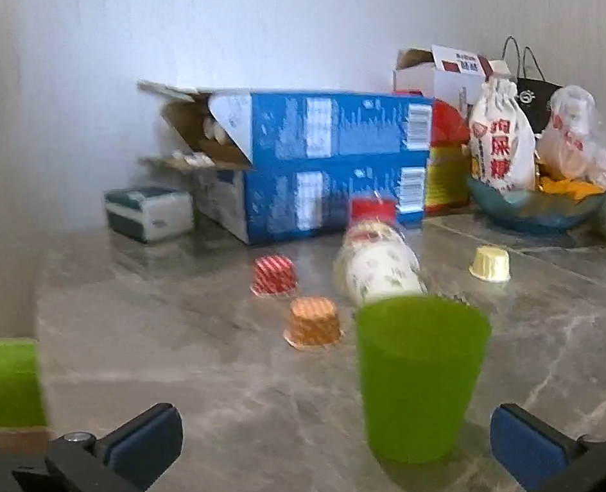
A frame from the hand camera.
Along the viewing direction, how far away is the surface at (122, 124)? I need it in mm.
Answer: 752 millimeters or so.
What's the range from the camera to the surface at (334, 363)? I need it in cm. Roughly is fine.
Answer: Roughly 36 centimeters from the viewpoint.
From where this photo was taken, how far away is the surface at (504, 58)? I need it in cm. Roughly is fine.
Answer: The surface at (504, 58) sits about 106 centimeters away.
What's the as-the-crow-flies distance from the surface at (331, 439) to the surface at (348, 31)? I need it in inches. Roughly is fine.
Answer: Straight line: 34 inches.
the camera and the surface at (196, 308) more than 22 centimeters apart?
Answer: Yes.
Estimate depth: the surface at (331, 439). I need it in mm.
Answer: About 273 millimeters.
